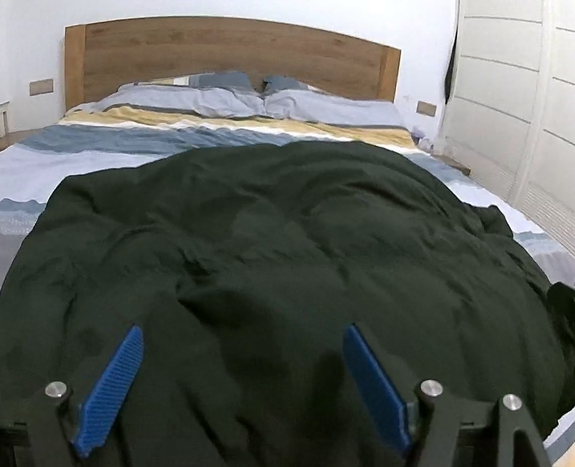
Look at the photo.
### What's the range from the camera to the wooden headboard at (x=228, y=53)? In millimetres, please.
Roughly 1348 mm.

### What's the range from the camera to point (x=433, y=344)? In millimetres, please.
Roughly 147 mm.

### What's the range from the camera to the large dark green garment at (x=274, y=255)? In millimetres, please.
Roughly 181 mm.

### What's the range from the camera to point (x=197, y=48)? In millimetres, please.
Roughly 1299 mm.

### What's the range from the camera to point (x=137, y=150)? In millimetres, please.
Roughly 726 mm.

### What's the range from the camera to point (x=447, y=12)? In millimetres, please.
Roughly 1439 mm.

